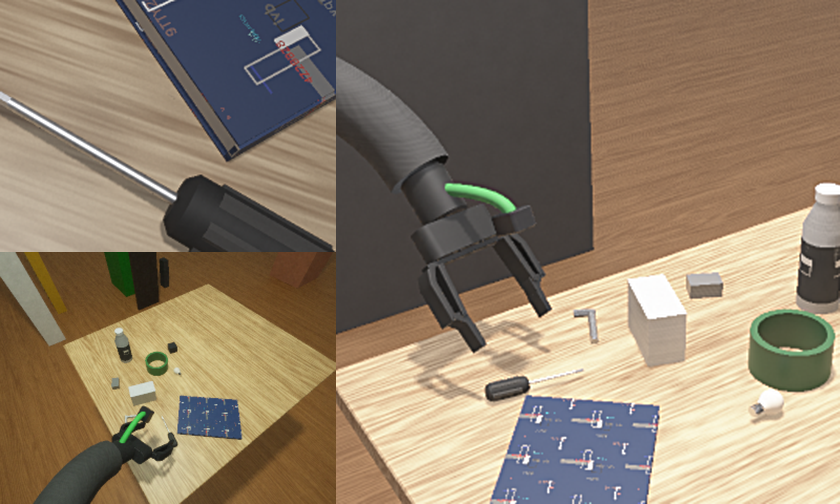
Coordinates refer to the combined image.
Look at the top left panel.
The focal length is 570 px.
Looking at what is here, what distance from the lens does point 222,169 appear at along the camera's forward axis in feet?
0.597

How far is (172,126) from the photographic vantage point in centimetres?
18.3

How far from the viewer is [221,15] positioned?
0.187 m

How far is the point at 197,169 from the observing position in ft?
0.590

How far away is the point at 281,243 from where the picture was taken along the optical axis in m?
0.156

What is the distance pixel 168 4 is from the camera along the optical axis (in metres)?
0.184
